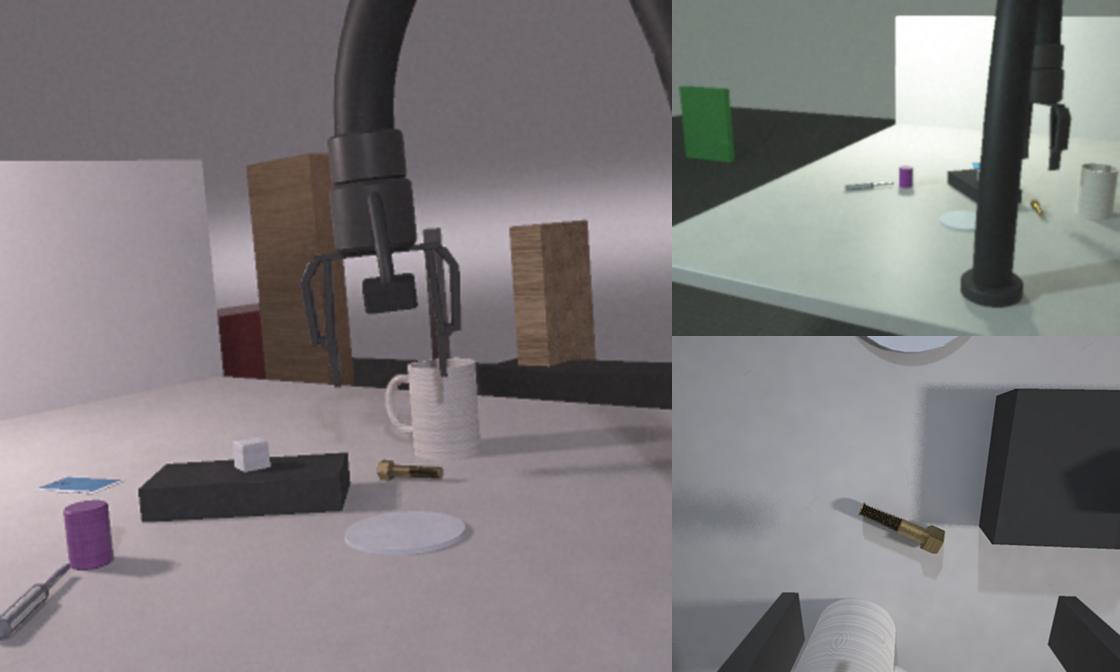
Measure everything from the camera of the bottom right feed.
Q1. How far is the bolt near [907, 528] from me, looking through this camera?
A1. 17.8 cm

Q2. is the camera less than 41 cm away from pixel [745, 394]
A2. Yes

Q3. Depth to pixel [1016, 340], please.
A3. 15.2 cm

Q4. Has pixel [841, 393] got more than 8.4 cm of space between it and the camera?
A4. Yes

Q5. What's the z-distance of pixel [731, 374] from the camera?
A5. 16.5 cm

